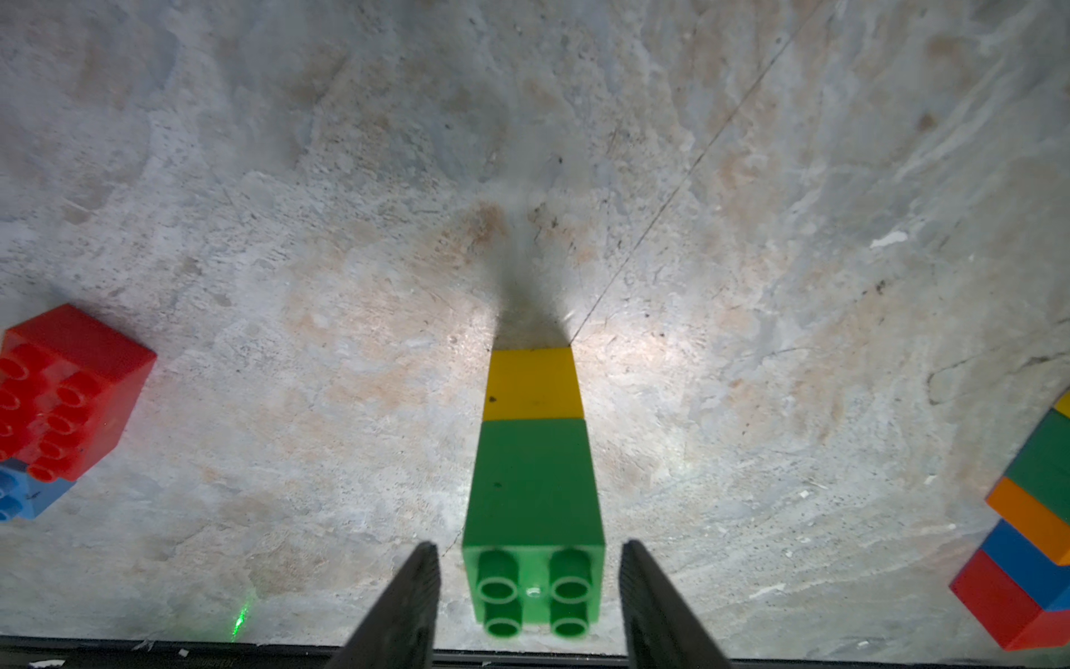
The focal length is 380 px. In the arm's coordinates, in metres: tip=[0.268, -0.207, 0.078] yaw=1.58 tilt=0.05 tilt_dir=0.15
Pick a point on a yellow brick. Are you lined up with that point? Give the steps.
Yellow brick: at (533, 384)
Spot straight below the gripper: (528, 554)
Offset right in the picture ≈ 0.002 m
Offset up in the picture ≈ 0.016 m
Picture right, in the arm's axes = (cos(yaw), sin(yaw)) = (cos(1.58), sin(1.58)) = (-0.009, 1.000)
Picture up, in the arm's axes = (-sin(yaw), cos(yaw)) = (-1.000, -0.009)
Move = offset right × picture right + offset up × picture up = 0.002 × (-0.009, 1.000) + 0.016 × (-1.000, -0.009) = (-0.016, 0.002) m
Target = tip + move = (0.268, -0.207) + (-0.016, 0.002) = (0.252, -0.205) m
Length of the move = √((-0.016)² + 0.002²) = 0.016 m
Lined up (within 0.02 m)? 0.016 < 0.02, so yes
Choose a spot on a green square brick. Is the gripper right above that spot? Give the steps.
Green square brick: at (533, 547)
Spot straight below the gripper: (528, 554)
Offset right in the picture ≈ 0.001 m
Offset up in the picture ≈ 0.015 m
Picture right, in the arm's axes = (cos(yaw), sin(yaw)) = (cos(1.58), sin(1.58)) = (-0.009, 1.000)
Picture up, in the arm's axes = (-sin(yaw), cos(yaw)) = (-1.000, -0.009)
Move = offset right × picture right + offset up × picture up = 0.001 × (-0.009, 1.000) + 0.015 × (-1.000, -0.009) = (-0.015, 0.001) m
Target = tip + move = (0.268, -0.207) + (-0.015, 0.001) = (0.253, -0.206) m
Length of the move = √((-0.015)² + 0.001²) = 0.015 m
Lined up (within 0.02 m)? 0.015 < 0.02, so yes
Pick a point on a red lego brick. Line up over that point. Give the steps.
Red lego brick: at (91, 360)
Spot straight below the gripper: (528, 554)
Offset right in the picture ≈ -0.156 m
Offset up in the picture ≈ 0.019 m
Picture right, in the arm's axes = (cos(yaw), sin(yaw)) = (cos(1.58), sin(1.58)) = (-0.009, 1.000)
Picture up, in the arm's axes = (-sin(yaw), cos(yaw)) = (-1.000, -0.009)
Move = offset right × picture right + offset up × picture up = -0.156 × (-0.009, 1.000) + 0.019 × (-1.000, -0.009) = (-0.018, -0.156) m
Target = tip + move = (0.268, -0.207) + (-0.018, -0.156) = (0.250, -0.363) m
Length of the move = √((-0.018)² + (-0.156)²) = 0.157 m
Lined up already (within 0.02 m)? 0.157 ≥ 0.02, so no
